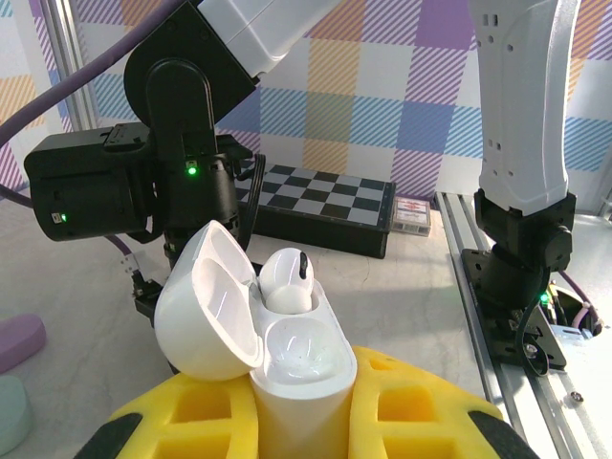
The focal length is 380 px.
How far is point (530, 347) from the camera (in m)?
0.370
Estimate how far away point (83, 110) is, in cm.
76.3
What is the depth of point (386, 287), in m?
0.462
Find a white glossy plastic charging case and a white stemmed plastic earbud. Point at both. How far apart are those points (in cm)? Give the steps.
White glossy plastic charging case: at (217, 334), depth ≈ 6.3 cm
White stemmed plastic earbud: at (288, 276), depth ≈ 9.0 cm
Gap across the image ≈ 1.3 cm
Depth gap = 9.0 - 6.3 = 2.7 cm
Distance = √(gap across the image² + depth gap²) = √(1.3² + 2.7²) = 3.0 cm
